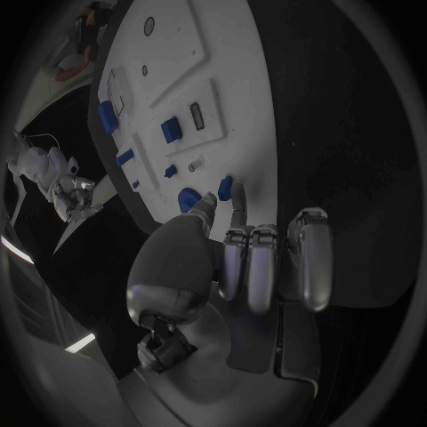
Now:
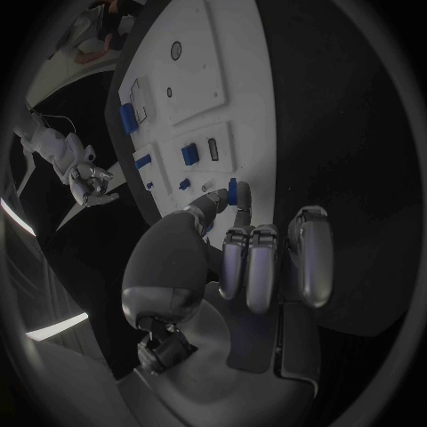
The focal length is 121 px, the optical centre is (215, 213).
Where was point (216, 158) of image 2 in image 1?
[202, 126]
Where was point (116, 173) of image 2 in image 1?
[107, 186]
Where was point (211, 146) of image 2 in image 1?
[194, 112]
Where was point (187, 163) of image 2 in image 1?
[168, 140]
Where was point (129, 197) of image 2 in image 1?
[122, 207]
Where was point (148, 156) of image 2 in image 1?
[130, 150]
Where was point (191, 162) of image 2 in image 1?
[173, 138]
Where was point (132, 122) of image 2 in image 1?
[111, 119]
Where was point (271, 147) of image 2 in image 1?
[266, 95]
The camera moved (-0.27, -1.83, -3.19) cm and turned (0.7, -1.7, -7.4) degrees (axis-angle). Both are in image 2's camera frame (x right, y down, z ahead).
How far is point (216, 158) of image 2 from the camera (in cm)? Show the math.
Match in image 1: (202, 126)
Lens distortion: too large to triangulate
Depth ≈ 15.1 cm
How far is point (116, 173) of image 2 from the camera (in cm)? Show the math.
Match in image 1: (107, 186)
Lens distortion: too large to triangulate
Depth ≈ 120.1 cm
